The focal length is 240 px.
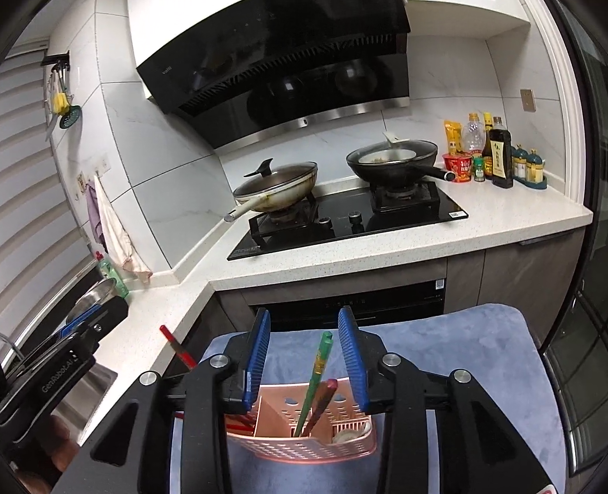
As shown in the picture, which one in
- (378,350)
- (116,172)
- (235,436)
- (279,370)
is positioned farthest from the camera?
(116,172)

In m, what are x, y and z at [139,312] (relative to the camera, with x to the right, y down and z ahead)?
(-0.543, 0.210, 0.639)

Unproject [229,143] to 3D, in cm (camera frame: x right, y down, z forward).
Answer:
(-33.2, -46.6, 98.4)

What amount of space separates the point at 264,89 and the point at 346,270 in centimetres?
72.3

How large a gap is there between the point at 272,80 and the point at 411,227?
0.70 metres

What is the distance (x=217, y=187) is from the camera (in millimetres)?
1061

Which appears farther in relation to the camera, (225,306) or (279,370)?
(225,306)

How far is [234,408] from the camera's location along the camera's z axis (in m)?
0.06

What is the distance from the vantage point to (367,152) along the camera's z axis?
0.83 meters

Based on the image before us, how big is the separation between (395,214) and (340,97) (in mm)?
507

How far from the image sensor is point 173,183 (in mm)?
773

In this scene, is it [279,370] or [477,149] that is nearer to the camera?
[279,370]

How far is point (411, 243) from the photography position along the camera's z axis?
549 mm

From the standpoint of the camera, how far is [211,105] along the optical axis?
2.597 ft

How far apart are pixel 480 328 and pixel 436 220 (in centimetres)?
34.3

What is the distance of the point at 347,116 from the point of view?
0.87 m

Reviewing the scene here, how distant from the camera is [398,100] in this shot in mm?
785

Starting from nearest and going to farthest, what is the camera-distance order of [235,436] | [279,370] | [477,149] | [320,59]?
[235,436], [279,370], [320,59], [477,149]

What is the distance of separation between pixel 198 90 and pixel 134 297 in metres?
0.79

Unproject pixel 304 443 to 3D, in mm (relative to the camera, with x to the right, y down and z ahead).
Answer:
(1, 191, 178)

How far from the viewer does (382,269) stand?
0.59m

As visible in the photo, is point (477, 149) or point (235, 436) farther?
point (477, 149)

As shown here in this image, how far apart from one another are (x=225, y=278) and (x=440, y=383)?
2.195 feet
